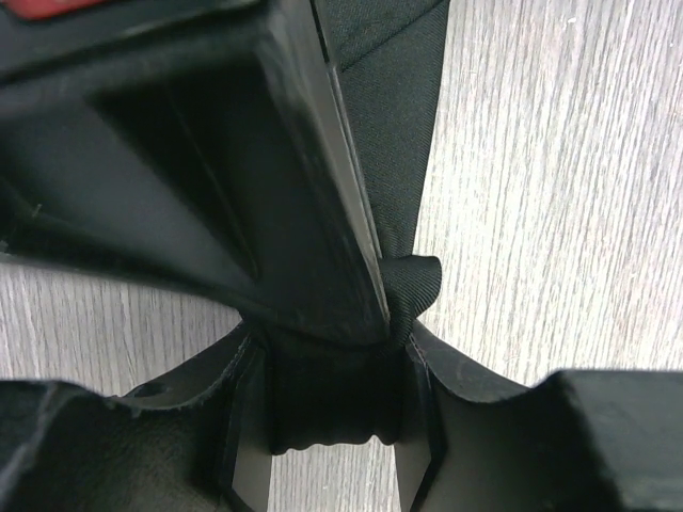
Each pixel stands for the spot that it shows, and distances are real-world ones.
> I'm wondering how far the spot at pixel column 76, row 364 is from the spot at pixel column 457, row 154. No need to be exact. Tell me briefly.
approx 16 cm
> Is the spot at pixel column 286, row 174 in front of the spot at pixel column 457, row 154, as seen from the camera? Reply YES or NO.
YES
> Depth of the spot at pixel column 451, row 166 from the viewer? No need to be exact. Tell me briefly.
The depth is 14 cm.
